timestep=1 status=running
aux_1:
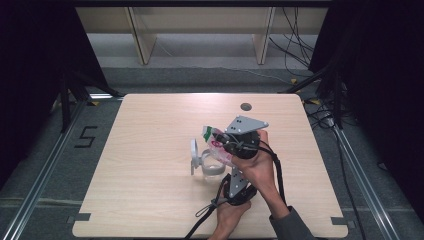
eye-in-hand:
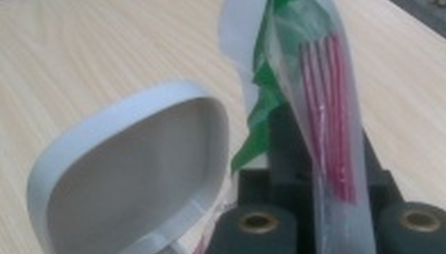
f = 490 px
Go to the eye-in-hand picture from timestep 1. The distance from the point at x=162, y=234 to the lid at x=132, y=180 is 4.1 cm.
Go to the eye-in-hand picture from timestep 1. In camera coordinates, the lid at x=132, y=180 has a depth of 17.2 cm.
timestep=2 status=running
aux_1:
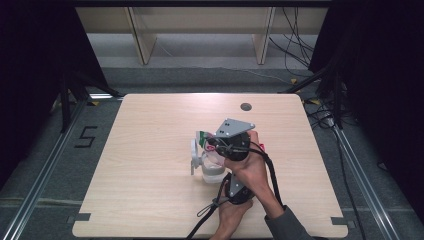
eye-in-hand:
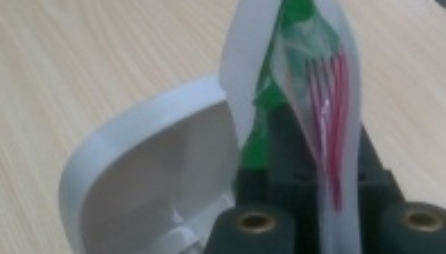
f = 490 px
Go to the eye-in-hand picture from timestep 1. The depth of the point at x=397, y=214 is 7.1 cm.
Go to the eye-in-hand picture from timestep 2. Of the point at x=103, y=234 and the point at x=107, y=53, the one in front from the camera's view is the point at x=103, y=234.
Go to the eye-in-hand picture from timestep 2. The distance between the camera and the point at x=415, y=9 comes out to 50.3 cm.
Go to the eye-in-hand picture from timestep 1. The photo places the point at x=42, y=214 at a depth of 14.4 cm.
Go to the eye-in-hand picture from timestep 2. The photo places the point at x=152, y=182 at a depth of 15.4 cm.
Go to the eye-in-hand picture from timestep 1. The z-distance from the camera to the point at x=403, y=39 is 50.3 cm.
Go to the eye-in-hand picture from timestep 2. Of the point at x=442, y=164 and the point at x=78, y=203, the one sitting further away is the point at x=442, y=164.
